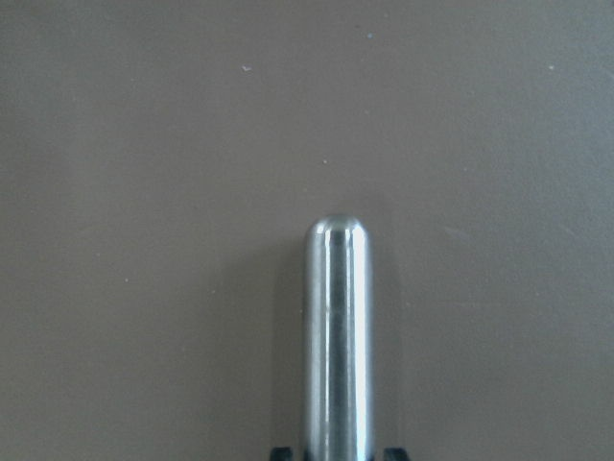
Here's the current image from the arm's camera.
The range from the camera to the surface at (295, 228) is 0.17 metres.
The camera is separated from the surface at (283, 19) by 0.18 metres.
The distance from the surface at (49, 392) to the surface at (283, 19) is 0.17 metres.
The actual distance between the surface at (123, 336) and the surface at (295, 228) is close to 0.08 metres.
In camera coordinates, the surface at (485, 434) has a depth of 0.17 metres.
From the surface at (118, 222) to the surface at (86, 155) it is 0.03 metres.
